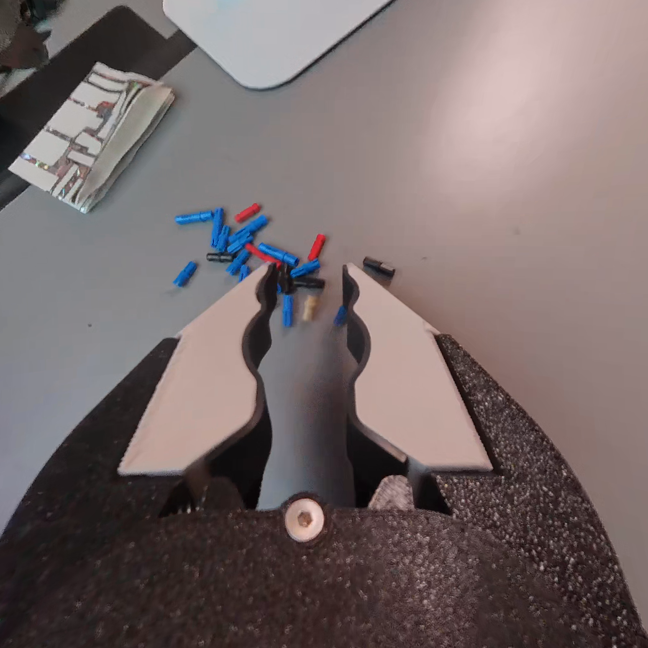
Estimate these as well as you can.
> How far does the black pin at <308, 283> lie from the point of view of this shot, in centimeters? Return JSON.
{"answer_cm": 16.8}
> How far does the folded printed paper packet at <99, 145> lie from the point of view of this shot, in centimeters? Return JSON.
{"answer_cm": 21.4}
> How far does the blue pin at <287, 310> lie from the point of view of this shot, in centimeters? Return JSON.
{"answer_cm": 16.7}
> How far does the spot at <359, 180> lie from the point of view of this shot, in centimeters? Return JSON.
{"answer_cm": 18.3}
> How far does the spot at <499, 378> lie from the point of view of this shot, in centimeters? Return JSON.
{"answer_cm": 14.5}
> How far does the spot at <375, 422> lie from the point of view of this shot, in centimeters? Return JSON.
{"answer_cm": 7.3}
